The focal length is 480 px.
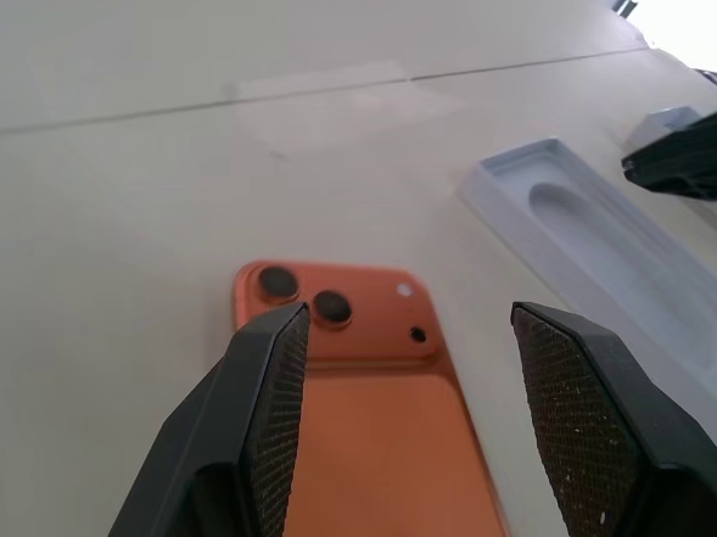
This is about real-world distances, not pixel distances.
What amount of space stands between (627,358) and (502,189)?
7.97 inches

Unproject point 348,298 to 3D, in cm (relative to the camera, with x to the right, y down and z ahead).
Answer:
(-0.4, 1.2, 18.3)

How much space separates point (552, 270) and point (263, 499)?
22.3 cm

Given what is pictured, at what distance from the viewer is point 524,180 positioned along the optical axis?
295 millimetres

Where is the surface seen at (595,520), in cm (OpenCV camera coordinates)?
(3.4, 3.6, 6.6)

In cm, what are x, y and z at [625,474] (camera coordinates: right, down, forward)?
(3.4, 2.6, 5.9)

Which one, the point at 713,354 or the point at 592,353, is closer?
the point at 592,353

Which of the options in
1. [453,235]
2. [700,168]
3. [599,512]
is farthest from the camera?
[453,235]

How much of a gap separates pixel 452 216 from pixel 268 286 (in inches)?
5.35

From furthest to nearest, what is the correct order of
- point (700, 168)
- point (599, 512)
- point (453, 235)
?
point (453, 235)
point (700, 168)
point (599, 512)

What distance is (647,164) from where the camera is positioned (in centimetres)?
18.8

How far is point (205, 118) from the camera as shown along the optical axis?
246 millimetres

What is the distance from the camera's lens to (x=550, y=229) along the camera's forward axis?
285 mm

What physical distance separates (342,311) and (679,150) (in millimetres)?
144

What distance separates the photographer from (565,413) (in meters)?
0.075

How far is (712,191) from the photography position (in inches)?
7.41

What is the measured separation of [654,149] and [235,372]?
7.56 inches

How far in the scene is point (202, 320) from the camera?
0.586 feet

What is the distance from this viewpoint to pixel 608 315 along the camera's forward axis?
24.1 centimetres

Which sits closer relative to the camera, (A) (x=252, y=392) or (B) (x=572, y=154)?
(A) (x=252, y=392)

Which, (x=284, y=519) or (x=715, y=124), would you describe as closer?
(x=284, y=519)

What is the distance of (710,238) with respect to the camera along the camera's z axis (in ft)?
1.181
